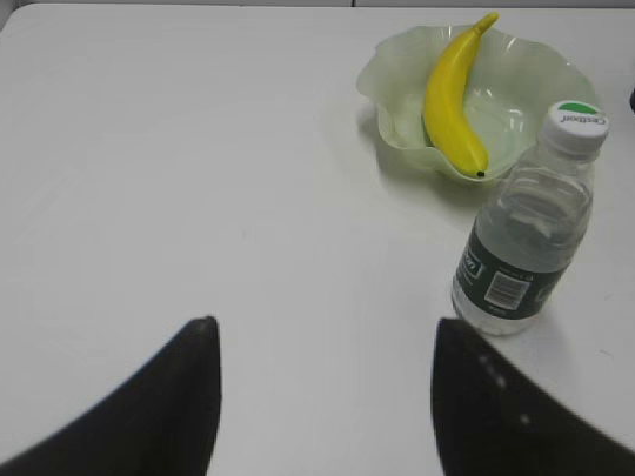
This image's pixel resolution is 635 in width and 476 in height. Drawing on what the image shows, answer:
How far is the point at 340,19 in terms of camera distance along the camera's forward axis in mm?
676

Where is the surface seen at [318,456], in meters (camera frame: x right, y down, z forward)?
(0.000, 0.129, 0.352)

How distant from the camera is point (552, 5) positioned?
0.711m

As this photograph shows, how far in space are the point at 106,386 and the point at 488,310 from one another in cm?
25.2

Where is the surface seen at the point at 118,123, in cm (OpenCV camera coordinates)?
(-18.7, -10.7, 53.7)

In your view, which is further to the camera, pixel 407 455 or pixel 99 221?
pixel 99 221

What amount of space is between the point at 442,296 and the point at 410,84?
239 millimetres

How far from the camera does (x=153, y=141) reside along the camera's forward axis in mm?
524

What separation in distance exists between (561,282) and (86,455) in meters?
0.427

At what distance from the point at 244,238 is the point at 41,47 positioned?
351 mm

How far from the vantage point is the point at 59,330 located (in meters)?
0.398

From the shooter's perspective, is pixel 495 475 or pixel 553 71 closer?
pixel 495 475

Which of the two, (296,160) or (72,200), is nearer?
(72,200)

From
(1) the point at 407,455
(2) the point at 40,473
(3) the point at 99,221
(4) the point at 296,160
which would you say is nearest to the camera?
(2) the point at 40,473

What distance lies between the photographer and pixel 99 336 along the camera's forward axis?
15.59 inches

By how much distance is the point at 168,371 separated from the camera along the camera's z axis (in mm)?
94

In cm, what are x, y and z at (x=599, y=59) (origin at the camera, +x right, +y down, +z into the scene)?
(31.4, -20.0, 64.3)

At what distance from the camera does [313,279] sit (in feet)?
1.423

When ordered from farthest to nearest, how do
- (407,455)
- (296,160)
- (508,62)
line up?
1. (508,62)
2. (296,160)
3. (407,455)

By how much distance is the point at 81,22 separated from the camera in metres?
0.649

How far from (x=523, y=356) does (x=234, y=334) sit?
19.7 cm

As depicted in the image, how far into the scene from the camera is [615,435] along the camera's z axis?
1.215 feet

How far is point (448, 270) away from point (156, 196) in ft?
0.800
